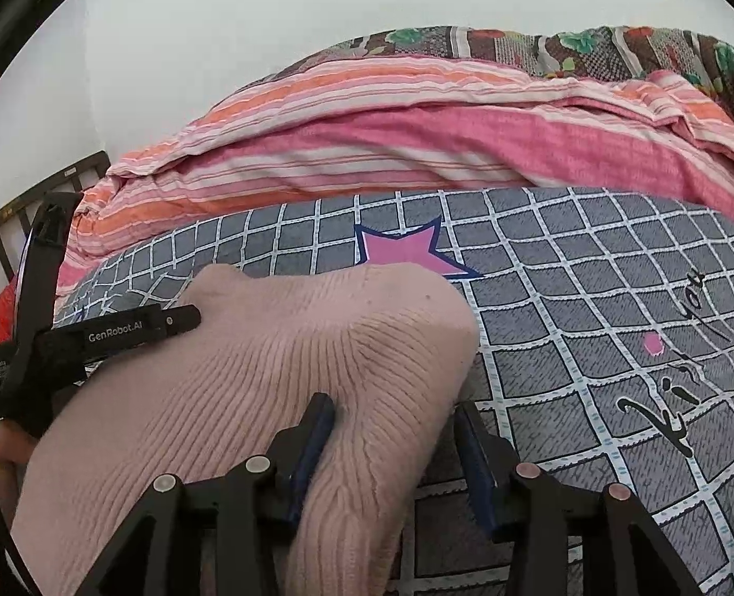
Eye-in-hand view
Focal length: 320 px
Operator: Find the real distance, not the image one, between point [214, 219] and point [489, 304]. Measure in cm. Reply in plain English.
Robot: roughly 33.0 cm
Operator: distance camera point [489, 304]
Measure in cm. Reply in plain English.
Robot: I'd estimate 20.2 cm.
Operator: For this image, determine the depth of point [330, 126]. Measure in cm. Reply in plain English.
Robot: Its depth is about 33.3 cm.
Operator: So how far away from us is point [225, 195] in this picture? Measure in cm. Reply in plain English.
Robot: Around 40.1 cm.
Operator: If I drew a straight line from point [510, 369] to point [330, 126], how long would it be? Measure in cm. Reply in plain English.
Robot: Around 32.0 cm, point to point.
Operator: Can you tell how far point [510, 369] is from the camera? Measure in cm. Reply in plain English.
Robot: 14.8 cm.
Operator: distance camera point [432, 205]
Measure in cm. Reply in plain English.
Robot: The camera is 29.8 cm from point [432, 205].
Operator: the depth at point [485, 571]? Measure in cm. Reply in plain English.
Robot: Roughly 6.8 cm.
